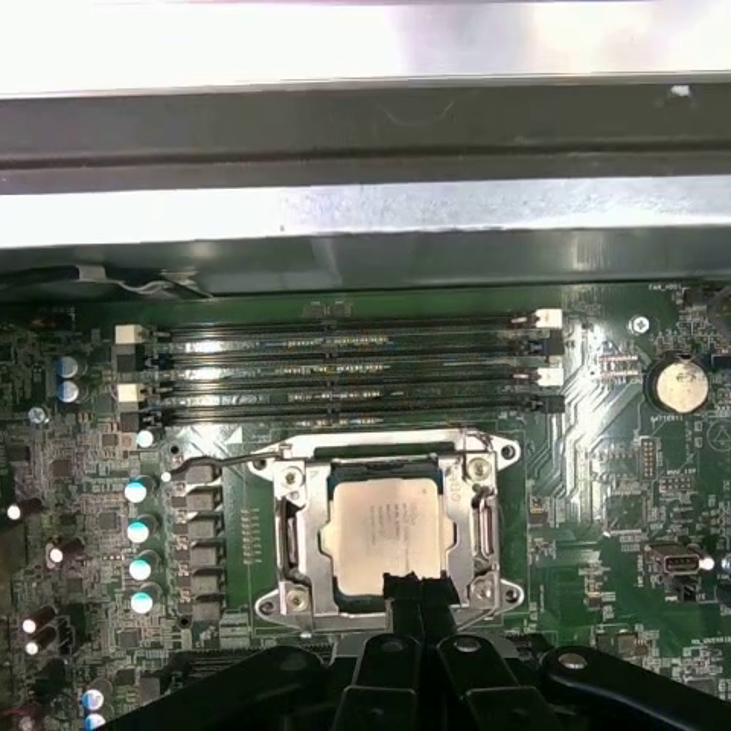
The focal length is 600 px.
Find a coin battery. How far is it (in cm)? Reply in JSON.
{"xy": [681, 386], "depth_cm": 22.8}
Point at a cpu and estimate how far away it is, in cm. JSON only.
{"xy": [384, 526], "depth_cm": 22.5}
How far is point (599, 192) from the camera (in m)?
0.08
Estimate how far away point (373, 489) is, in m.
0.22
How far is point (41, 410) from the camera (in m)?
0.23
